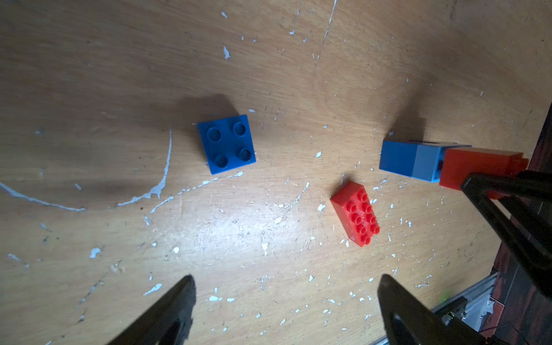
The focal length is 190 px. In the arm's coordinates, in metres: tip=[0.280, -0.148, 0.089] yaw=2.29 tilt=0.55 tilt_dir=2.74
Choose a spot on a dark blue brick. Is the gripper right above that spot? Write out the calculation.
Dark blue brick: pixel (226, 144)
Where the gripper would land: (236, 217)
Error right in the image ≈ -0.010 m
Error up in the image ≈ 0.060 m
Image right, in the arm's axes = (cos(yaw), sin(yaw)) = (cos(2.29), sin(2.29)) = (-0.659, 0.752)
Image up, in the arm's axes = (-sin(yaw), cos(yaw)) = (-0.752, -0.659)
Move = error right * image right + error up * image up = -0.010 * (-0.659, 0.752) + 0.060 * (-0.752, -0.659) = (-0.039, -0.047) m
Goal = tip + move = (0.280, -0.148) + (-0.039, -0.047) = (0.241, -0.195) m
Distance to move = sqrt((-0.039)^2 + (-0.047)^2) = 0.061 m
Lined up (within 0.02 m)? 0.061 >= 0.02, so no
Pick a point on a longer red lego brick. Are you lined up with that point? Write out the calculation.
Longer red lego brick: pixel (355, 214)
Where the gripper would land: (236, 217)
Error right in the image ≈ 0.119 m
Error up in the image ≈ -0.013 m
Image right, in the arm's axes = (cos(yaw), sin(yaw)) = (cos(2.29), sin(2.29)) = (-0.659, 0.752)
Image up, in the arm's axes = (-sin(yaw), cos(yaw)) = (-0.752, -0.659)
Move = error right * image right + error up * image up = 0.119 * (-0.659, 0.752) + (-0.013) * (-0.752, -0.659) = (-0.069, 0.098) m
Goal = tip + move = (0.280, -0.148) + (-0.069, 0.098) = (0.211, -0.050) m
Distance to move = sqrt((-0.069)^2 + 0.098^2) = 0.120 m
Lined up (within 0.02 m)? 0.120 >= 0.02, so no
